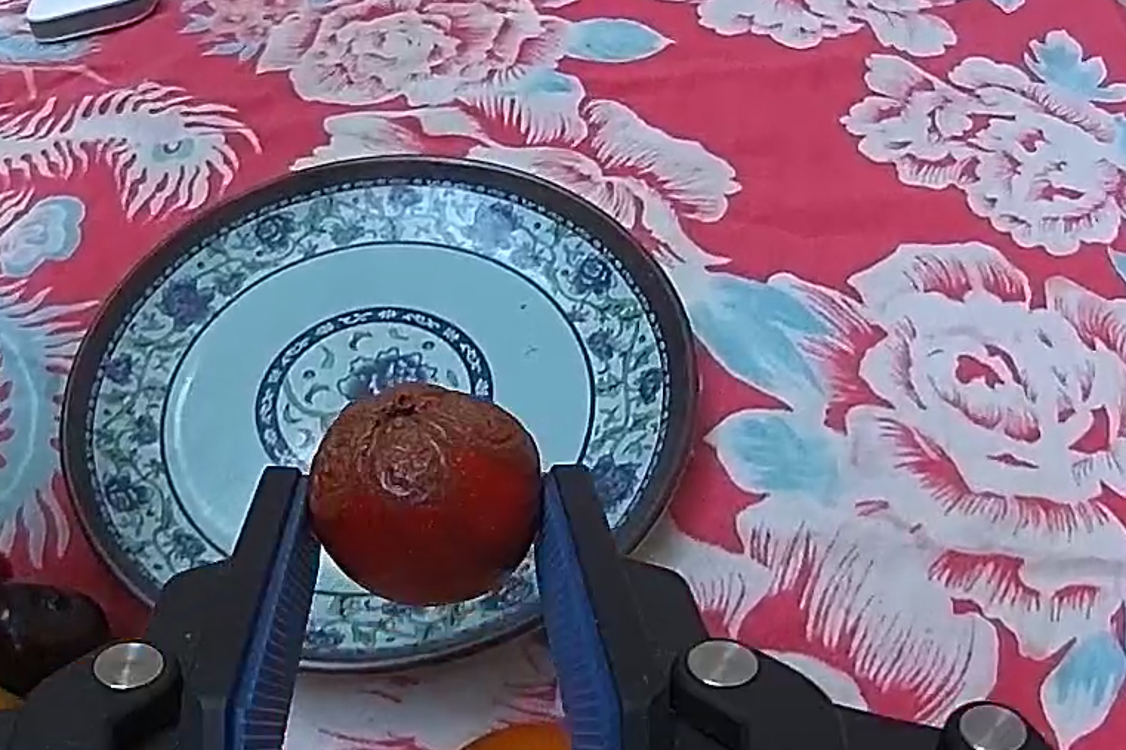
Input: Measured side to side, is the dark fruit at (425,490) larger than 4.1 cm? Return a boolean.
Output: false
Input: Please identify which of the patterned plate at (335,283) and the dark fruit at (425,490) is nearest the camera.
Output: the dark fruit
